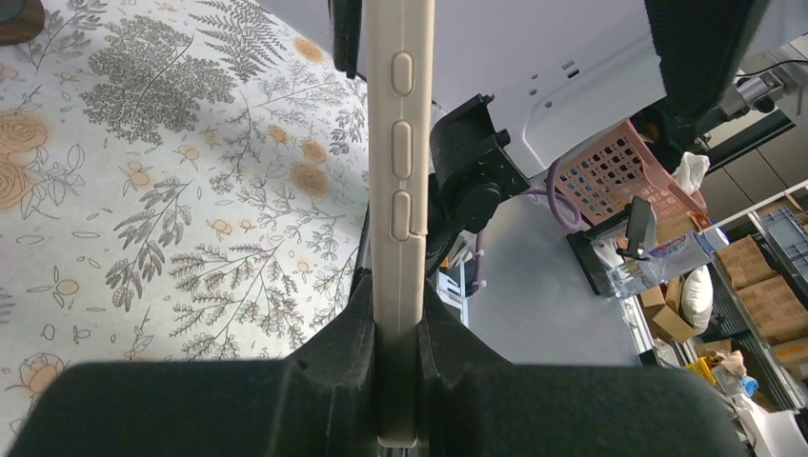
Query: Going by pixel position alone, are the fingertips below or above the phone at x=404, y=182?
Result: below
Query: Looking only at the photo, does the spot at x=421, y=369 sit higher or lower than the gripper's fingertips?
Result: lower
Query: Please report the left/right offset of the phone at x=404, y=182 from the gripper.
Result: right by 0.2 cm
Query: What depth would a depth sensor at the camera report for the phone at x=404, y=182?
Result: approx. 8.5 cm
